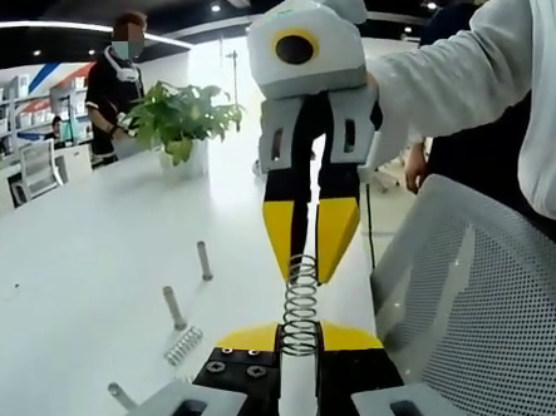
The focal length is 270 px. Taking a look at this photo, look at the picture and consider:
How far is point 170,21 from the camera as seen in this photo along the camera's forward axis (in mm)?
3870

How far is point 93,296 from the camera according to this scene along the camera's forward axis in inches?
12.29

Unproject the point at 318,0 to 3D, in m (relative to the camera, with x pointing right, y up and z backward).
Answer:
(0.022, 0.132, -0.130)

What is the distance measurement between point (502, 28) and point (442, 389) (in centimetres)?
42.6

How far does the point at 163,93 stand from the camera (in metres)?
0.719

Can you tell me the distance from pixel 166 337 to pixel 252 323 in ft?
0.342

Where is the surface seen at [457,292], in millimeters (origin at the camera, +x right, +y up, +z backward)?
(169, -84, -202)

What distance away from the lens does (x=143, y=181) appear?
872 millimetres

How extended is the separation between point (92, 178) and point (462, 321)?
1284 millimetres

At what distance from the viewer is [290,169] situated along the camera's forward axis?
0.164 m

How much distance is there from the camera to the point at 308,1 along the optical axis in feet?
0.413

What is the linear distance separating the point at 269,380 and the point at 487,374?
186 mm

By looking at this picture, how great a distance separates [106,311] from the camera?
28.7 cm

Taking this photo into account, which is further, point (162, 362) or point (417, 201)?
point (417, 201)

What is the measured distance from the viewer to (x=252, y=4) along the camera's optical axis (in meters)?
3.709

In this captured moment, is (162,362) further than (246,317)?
No

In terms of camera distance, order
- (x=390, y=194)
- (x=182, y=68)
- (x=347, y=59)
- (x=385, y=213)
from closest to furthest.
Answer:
(x=347, y=59) → (x=385, y=213) → (x=390, y=194) → (x=182, y=68)

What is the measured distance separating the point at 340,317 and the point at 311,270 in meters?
0.182

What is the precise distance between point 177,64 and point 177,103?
5158 mm

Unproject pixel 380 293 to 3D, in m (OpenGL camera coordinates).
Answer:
(0.137, -0.119, -0.329)

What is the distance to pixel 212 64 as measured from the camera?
15.382 feet

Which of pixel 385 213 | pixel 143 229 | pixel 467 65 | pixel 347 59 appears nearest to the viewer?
pixel 347 59

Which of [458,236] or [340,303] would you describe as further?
[340,303]
